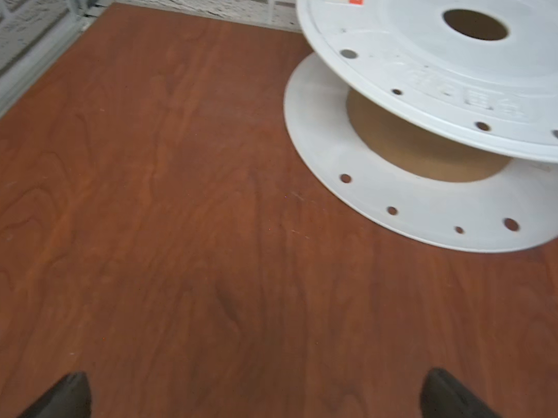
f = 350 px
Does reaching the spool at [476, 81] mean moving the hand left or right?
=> I'm going with right.
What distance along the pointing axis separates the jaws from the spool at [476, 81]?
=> Approx. 18.5 centimetres.
